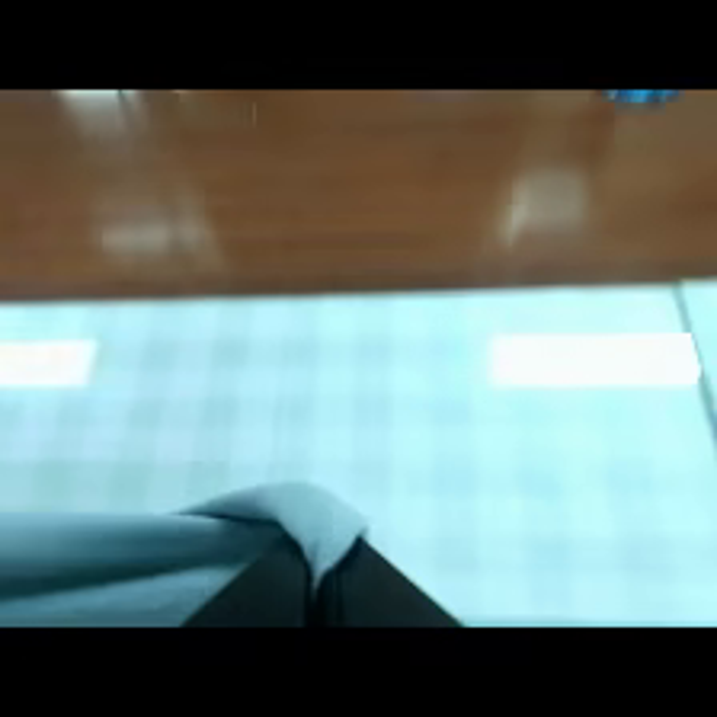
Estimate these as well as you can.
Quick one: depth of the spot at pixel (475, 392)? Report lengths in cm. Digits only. 74.2
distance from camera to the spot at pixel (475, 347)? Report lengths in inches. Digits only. 30.3
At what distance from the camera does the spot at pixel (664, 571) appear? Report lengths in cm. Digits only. 61.8
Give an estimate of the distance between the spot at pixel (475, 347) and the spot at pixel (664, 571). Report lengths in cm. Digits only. 27.9
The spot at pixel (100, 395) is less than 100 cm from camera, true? Yes.
